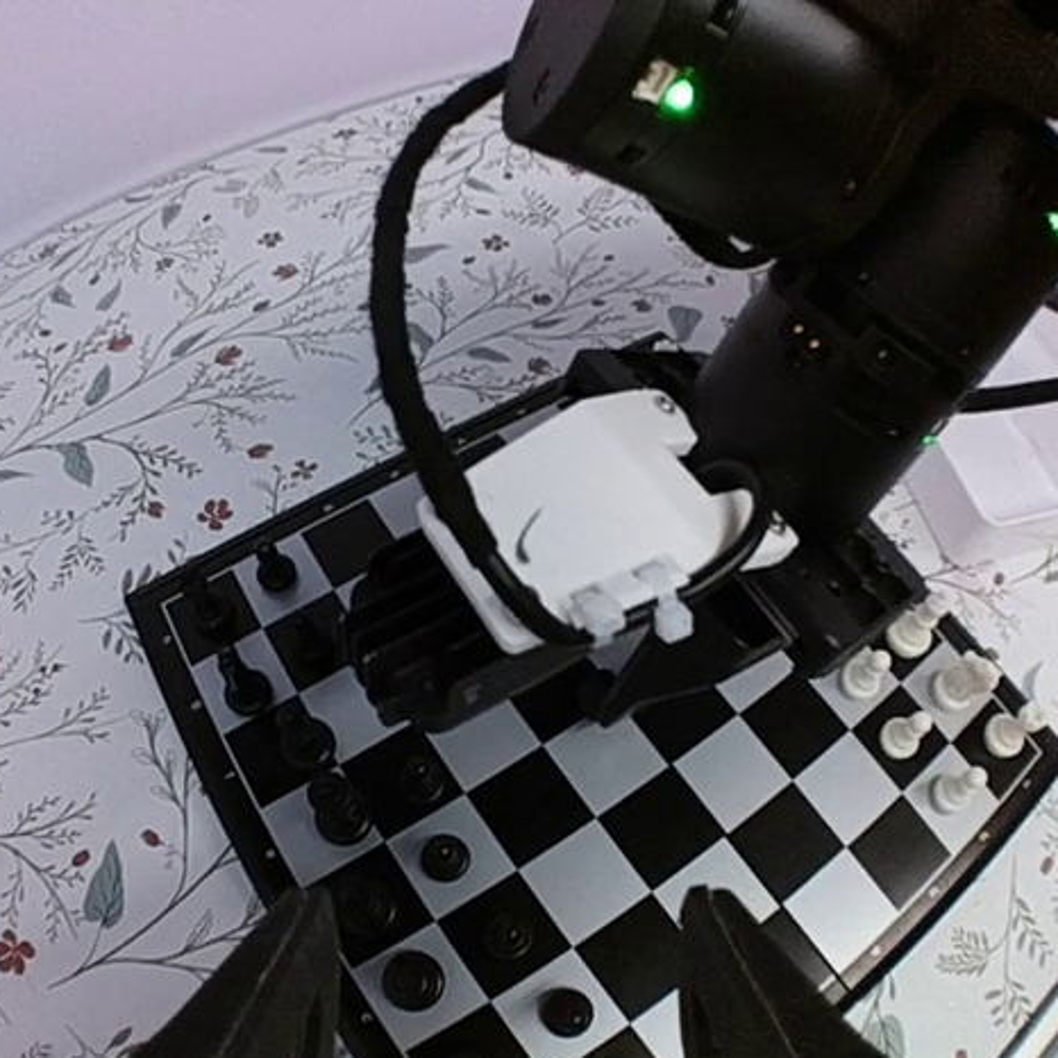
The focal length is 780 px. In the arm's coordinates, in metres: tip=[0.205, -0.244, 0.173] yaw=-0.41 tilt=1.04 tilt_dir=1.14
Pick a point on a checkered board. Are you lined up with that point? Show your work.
Checkered board: at (752, 784)
Where the gripper would land if it went straight down: (491, 969)
Error right in the image ~ 0.091 m
Error up in the image ~ 0.060 m
Image right, in the arm's axes = (cos(yaw), sin(yaw)) = (cos(-0.41), sin(-0.41)) = (0.917, -0.399)
Image up, in the arm's axes = (-sin(yaw), cos(yaw)) = (0.399, 0.917)
Move = error right * image right + error up * image up = 0.091 * (0.917, -0.399) + 0.060 * (0.399, 0.917) = (0.107, 0.019) m
Target = tip + move = (0.205, -0.244) + (0.107, 0.019) = (0.312, -0.225) m
Distance to move = sqrt(0.107**2 + 0.019**2) = 0.109 m
Lined up (within 0.02 m)? 0.109 >= 0.02, so no
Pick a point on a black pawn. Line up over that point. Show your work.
Black pawn: at (248, 686)
Where the gripper would land if it went straight down: (491, 969)
Error right in the image ~ -0.086 m
Error up in the image ~ 0.091 m
Image right, in the arm's axes = (cos(yaw), sin(yaw)) = (cos(-0.41), sin(-0.41)) = (0.917, -0.399)
Image up, in the arm's axes = (-sin(yaw), cos(yaw)) = (0.399, 0.917)
Move = error right * image right + error up * image up = -0.086 * (0.917, -0.399) + 0.091 * (0.399, 0.917) = (-0.043, 0.118) m
Target = tip + move = (0.205, -0.244) + (-0.043, 0.118) = (0.162, -0.126) m
Distance to move = sqrt((-0.043)**2 + 0.118**2) = 0.126 m
Lined up to begin with (within 0.02 m)? 0.126 >= 0.02, so no
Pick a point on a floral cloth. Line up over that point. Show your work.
Floral cloth: at (17, 886)
Where the gripper would land if it went straight down: (491, 969)
Error right in the image ~ -0.183 m
Error up in the image ~ 0.011 m
Image right, in the arm's axes = (cos(yaw), sin(yaw)) = (cos(-0.41), sin(-0.41)) = (0.917, -0.399)
Image up, in the arm's axes = (-sin(yaw), cos(yaw)) = (0.399, 0.917)
Move = error right * image right + error up * image up = -0.183 * (0.917, -0.399) + 0.011 * (0.399, 0.917) = (-0.163, 0.083) m
Target = tip + move = (0.205, -0.244) + (-0.163, 0.083) = (0.042, -0.161) m
Distance to move = sqrt((-0.163)**2 + 0.083**2) = 0.183 m
Lined up to begin with (within 0.02 m)? 0.183 >= 0.02, so no
